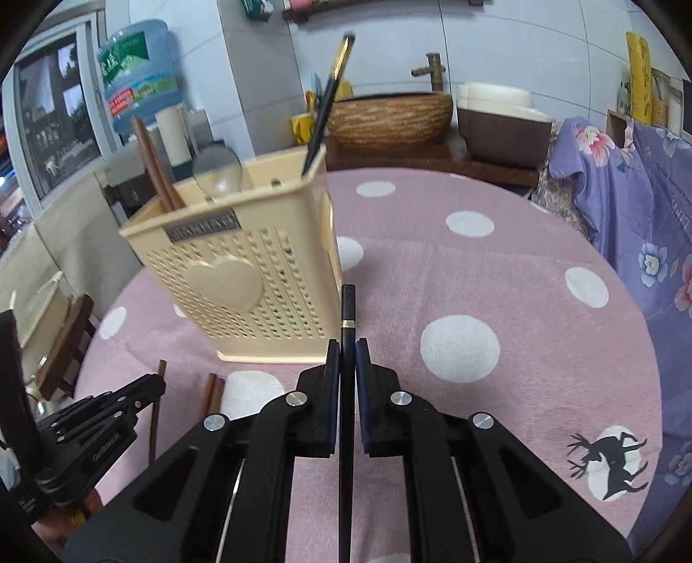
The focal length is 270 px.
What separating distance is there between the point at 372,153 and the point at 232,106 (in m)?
0.466

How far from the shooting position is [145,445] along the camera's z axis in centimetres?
16.1

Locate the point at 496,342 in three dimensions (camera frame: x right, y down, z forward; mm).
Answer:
(128, 54, 198)

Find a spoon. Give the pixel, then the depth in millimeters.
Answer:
(216, 173), 157 millimeters

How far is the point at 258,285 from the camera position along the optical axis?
0.154m

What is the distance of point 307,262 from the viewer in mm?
142

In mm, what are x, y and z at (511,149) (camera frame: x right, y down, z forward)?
(349, -275, 435)

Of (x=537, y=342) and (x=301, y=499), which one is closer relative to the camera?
(x=301, y=499)

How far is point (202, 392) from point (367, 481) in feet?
0.541

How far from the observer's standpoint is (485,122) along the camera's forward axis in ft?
1.379

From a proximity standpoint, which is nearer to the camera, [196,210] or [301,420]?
[301,420]

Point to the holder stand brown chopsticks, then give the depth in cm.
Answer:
[154,160], 15.7 cm

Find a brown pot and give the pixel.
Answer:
(502, 134)

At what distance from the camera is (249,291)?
15.9 cm

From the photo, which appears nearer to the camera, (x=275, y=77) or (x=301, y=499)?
(x=301, y=499)

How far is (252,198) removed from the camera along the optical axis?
11.4cm

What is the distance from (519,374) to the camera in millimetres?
171

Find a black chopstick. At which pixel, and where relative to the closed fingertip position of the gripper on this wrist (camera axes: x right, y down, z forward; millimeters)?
[348, 312], offset (0, -21, -2)

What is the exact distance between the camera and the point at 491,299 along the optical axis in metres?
0.233

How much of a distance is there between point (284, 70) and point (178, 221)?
3.254 ft

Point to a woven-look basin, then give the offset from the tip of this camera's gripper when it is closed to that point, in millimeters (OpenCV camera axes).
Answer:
[389,117], offset (99, -412, 401)

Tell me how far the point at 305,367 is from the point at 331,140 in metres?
0.798
